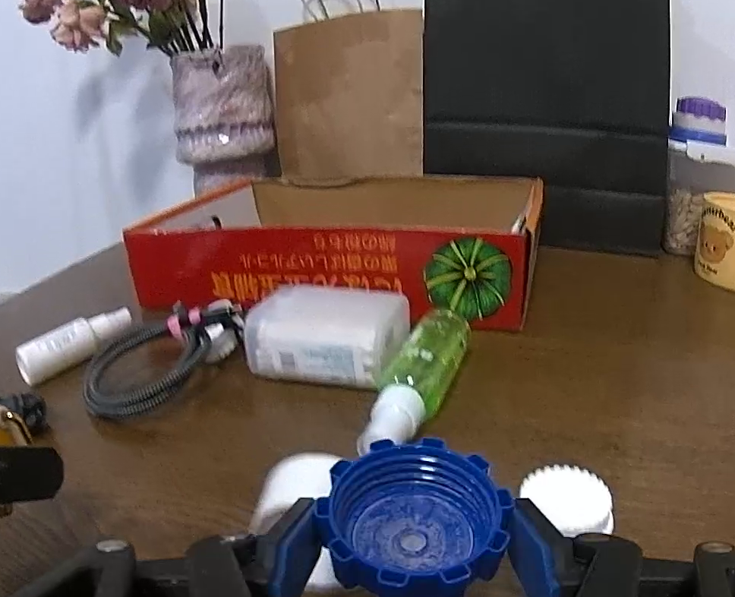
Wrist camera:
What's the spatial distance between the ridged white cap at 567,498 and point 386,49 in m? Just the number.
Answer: 0.570
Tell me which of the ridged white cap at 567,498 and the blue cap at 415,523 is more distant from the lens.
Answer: ridged white cap
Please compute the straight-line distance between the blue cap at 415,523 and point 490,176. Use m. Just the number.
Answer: 0.496
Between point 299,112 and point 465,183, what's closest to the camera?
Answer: point 465,183
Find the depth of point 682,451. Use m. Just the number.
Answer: 0.241
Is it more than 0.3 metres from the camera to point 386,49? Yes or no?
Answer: yes
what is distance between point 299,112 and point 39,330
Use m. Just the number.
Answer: 0.411
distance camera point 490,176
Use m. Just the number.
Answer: 0.580
